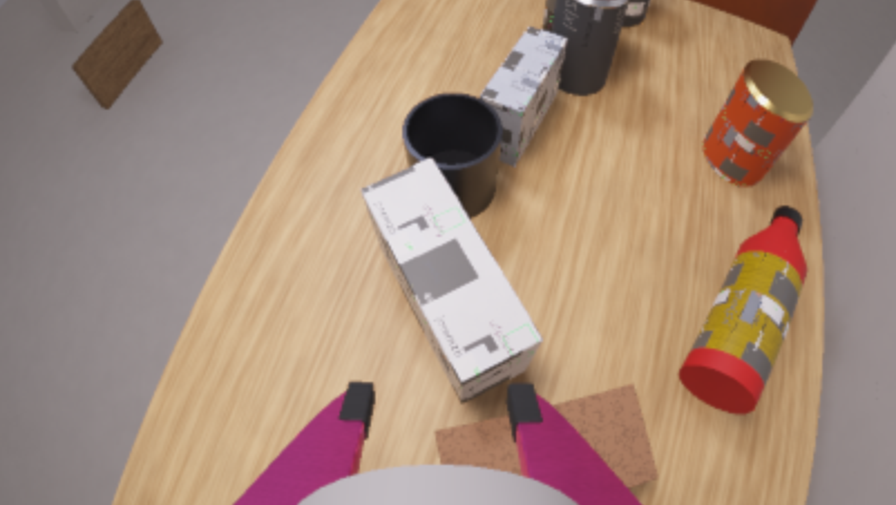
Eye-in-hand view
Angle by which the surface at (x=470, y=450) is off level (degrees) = 0
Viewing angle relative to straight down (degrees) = 26
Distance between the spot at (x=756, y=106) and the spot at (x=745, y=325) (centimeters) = 18.3
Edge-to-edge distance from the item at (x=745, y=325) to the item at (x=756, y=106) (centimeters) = 4.1
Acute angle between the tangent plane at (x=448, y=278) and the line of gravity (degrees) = 90
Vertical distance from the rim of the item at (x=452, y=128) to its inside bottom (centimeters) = 7.1
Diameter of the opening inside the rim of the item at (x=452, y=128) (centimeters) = 6.9
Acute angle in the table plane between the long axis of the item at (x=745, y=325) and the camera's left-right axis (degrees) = 52
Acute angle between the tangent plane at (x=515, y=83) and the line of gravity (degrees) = 90
